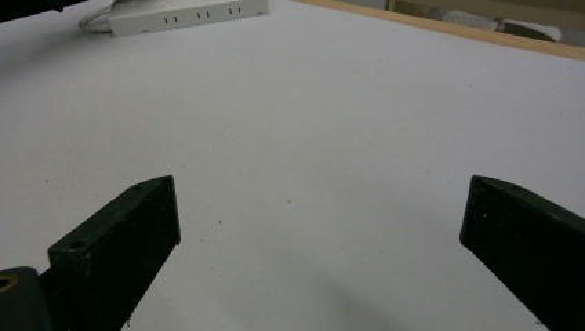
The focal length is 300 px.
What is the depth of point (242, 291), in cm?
15.1
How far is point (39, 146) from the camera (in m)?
0.241
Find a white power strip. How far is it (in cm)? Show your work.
Position in the image: (138, 17)
Edge pixels: (108, 18), (236, 18)
Apparent size = 236 - 108 = 128 px
Real size ≈ 16.4 cm
Depth = focal length * real size / apparent size = 300 * 16.4 / 128 = 38.4 cm
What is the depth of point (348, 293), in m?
0.148
